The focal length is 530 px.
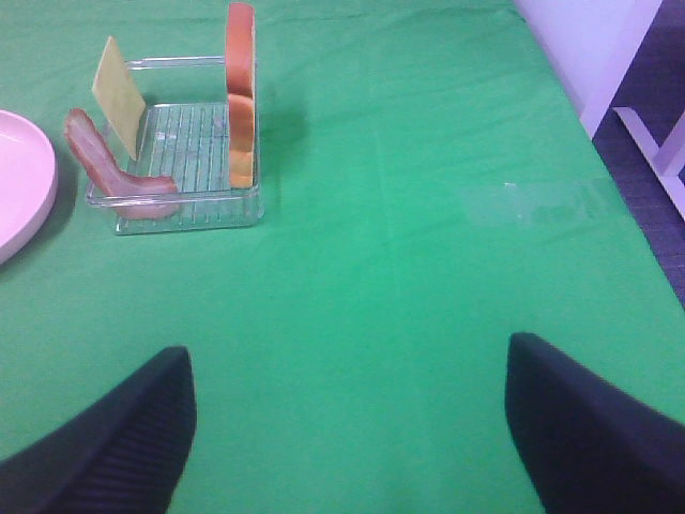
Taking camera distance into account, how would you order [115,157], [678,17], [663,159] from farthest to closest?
[678,17], [663,159], [115,157]

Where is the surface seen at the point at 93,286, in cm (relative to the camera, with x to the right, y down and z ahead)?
(-19.1, 3.7, 41.3)

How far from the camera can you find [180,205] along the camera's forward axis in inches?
17.55

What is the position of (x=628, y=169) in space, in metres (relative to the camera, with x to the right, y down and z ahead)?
(0.797, -0.191, 1.505)

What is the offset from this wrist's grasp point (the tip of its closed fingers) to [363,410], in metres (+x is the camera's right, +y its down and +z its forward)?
(0.014, 0.083, 0.236)

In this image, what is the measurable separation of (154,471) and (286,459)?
258 millimetres

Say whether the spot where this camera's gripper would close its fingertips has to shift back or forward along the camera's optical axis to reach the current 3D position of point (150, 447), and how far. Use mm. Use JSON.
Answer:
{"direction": "back", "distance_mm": 25}

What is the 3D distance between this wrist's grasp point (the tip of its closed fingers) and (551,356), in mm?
44

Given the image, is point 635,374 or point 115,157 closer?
point 635,374

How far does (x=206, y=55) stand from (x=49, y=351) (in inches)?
14.71

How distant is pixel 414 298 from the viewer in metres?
0.413

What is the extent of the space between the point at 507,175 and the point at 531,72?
0.574 feet

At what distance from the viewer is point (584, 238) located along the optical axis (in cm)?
45.6

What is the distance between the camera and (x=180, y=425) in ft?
0.357

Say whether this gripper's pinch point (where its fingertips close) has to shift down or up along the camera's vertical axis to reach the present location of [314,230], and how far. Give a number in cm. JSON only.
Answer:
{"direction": "up", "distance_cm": 3.8}

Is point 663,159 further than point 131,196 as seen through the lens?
Yes

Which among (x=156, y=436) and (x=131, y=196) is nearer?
(x=156, y=436)

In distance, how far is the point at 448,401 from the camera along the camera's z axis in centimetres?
36.3

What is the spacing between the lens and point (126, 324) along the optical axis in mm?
393

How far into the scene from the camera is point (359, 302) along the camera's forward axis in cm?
41.0

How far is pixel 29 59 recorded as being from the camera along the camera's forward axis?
0.597 metres

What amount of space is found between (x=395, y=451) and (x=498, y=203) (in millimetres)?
240

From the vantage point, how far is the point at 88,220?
0.455 m

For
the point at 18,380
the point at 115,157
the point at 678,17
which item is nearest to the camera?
the point at 18,380

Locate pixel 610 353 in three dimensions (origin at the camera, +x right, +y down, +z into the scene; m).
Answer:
(0.192, 0.083, 0.388)

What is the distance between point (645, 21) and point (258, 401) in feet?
1.725

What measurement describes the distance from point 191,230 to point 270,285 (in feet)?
0.291
